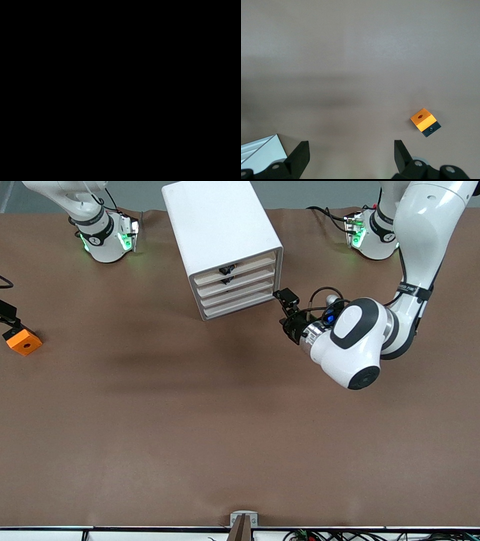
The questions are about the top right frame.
The distance from the camera to the block @ <424, 121> comes out to 21.0 inches.
The camera sees the spot at <320, 122> at a depth of 24.6 inches.
Measured from the camera, the spot at <405, 75> is 22.6 inches away.
Looking at the spot at <457, 48> and the spot at <388, 167>, the one further back is the spot at <388, 167>.
